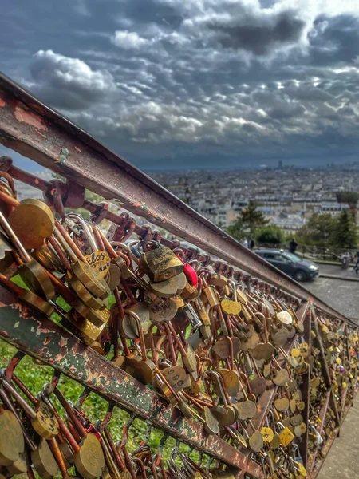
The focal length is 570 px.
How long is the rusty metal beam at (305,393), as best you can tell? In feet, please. 3.0
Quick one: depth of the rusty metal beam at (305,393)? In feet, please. 10.9
